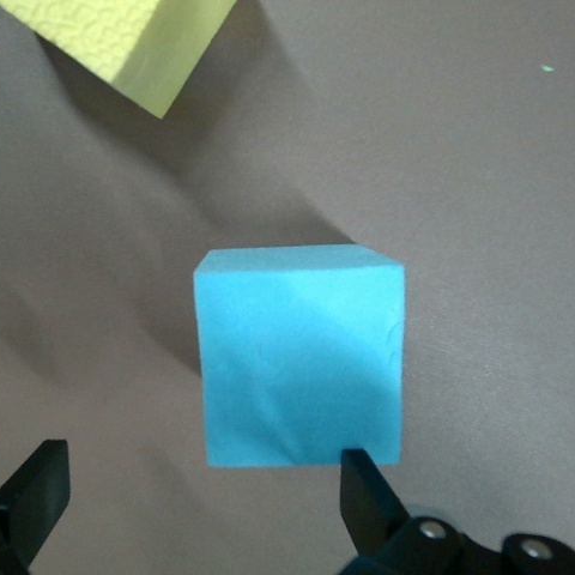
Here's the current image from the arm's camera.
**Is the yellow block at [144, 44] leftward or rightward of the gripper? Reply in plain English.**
For alignment with the yellow block at [144, 44], the direction of travel is left.

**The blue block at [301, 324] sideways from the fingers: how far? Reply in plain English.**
Measured sideways from the fingers, the position of the blue block at [301, 324] is 2.8cm to the right.

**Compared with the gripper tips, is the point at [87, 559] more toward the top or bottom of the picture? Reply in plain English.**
The point at [87, 559] is closer to the bottom edge than the gripper tips.

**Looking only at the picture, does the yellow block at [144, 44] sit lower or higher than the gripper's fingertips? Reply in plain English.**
In the picture, the yellow block at [144, 44] appears higher than the gripper's fingertips.

